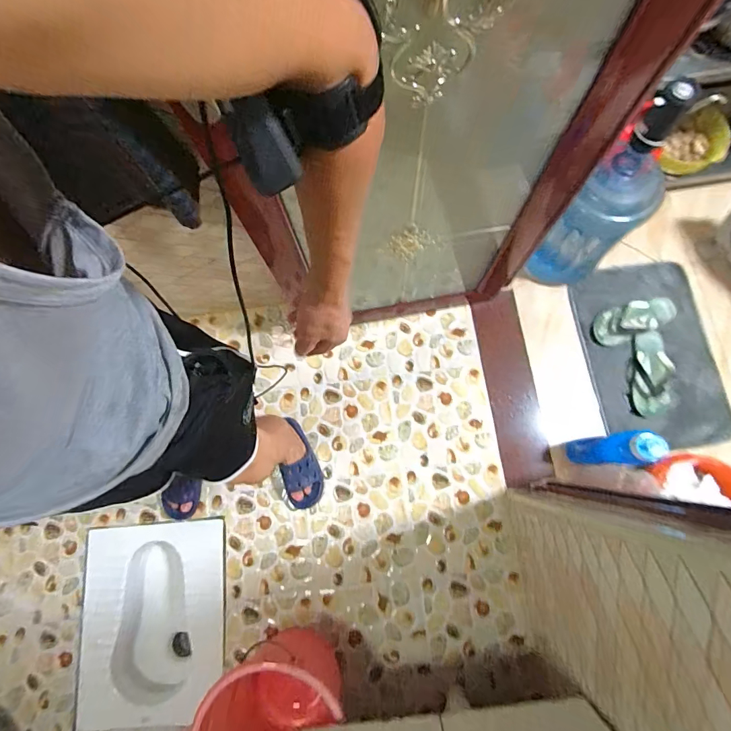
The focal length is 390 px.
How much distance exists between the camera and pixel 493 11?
0.430m

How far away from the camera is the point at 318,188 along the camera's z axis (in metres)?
0.306

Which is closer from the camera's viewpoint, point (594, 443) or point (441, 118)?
point (594, 443)

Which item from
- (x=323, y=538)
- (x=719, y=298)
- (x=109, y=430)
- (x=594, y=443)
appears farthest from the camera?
(x=719, y=298)

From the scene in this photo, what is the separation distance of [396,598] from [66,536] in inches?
39.18

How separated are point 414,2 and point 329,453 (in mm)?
1055

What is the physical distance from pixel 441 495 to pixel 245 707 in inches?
31.11

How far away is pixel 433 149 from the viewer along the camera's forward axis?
1.574 meters

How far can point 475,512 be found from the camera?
1.179m

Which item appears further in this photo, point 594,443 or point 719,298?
point 719,298

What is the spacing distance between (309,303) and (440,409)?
0.895 m

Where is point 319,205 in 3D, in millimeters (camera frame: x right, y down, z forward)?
(-38, -131, 322)

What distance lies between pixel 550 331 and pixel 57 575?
1.654 metres

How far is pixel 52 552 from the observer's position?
3.824 feet

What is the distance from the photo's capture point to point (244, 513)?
118.4cm

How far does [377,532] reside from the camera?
1.168 meters

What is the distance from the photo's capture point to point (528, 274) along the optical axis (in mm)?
1326

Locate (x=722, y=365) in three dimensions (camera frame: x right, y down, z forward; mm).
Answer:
(1142, 1, 1256)

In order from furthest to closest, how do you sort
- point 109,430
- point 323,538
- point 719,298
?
point 719,298, point 323,538, point 109,430

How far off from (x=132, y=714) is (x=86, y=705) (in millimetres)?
127

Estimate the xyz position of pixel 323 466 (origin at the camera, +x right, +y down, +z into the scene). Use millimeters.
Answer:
(-130, 311, 1213)

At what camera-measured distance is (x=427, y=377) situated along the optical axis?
127.1 cm

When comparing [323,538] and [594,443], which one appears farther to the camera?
[323,538]
